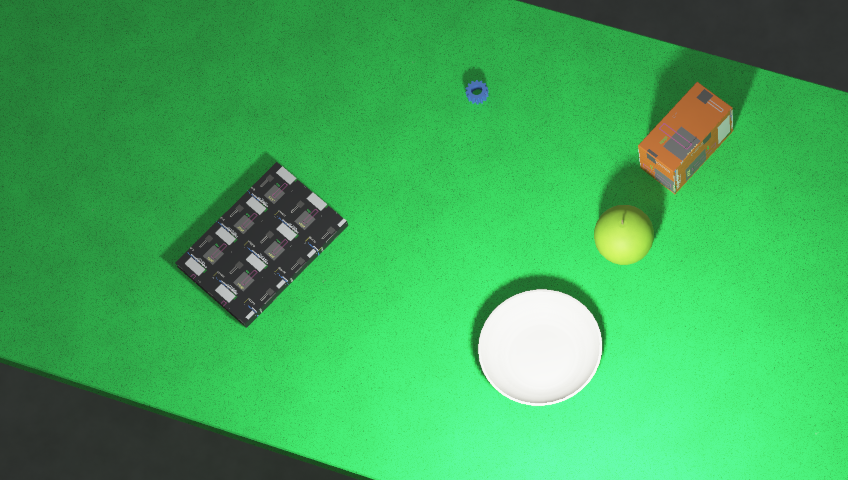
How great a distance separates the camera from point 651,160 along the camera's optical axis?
3761 millimetres

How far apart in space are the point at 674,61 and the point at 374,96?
423 mm

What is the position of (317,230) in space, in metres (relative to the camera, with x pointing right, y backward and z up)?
(-0.147, -3.826, 0.013)

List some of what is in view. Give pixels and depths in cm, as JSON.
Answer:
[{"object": "bowl", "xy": [540, 347], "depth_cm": 373.3}, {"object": "box", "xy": [686, 137], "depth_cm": 374.8}]

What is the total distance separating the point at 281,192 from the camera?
3855 millimetres

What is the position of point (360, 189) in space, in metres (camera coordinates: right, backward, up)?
(-0.088, -3.859, 0.070)

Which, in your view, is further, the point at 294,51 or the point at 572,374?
the point at 294,51

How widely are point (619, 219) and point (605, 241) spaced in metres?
0.035

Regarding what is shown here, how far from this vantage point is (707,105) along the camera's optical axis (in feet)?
12.347

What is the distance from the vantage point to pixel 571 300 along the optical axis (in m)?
3.720

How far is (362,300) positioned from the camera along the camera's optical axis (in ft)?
12.447

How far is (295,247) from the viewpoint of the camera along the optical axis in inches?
150.39

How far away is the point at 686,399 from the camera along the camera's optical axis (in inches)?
145.05

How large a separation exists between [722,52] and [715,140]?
961 millimetres

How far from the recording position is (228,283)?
3.811 metres

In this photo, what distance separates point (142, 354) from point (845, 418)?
3.128 ft
